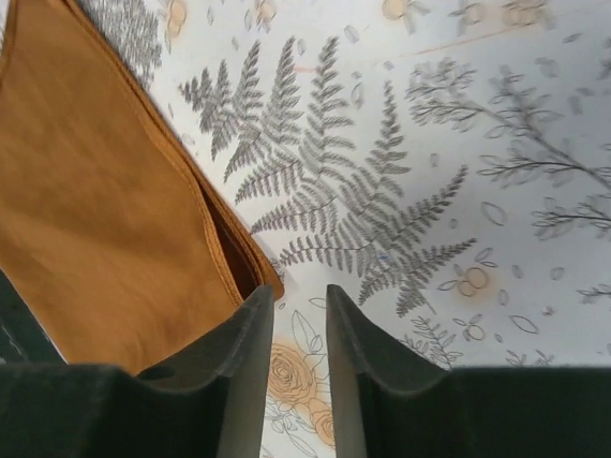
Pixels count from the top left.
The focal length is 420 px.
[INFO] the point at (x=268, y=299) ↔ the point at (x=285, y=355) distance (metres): 0.112
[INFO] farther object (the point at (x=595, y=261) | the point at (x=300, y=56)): point at (x=300, y=56)
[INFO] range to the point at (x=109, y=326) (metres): 0.306
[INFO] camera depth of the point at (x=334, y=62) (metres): 0.170
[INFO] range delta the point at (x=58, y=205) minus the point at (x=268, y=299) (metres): 0.169
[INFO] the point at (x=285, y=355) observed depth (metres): 0.231
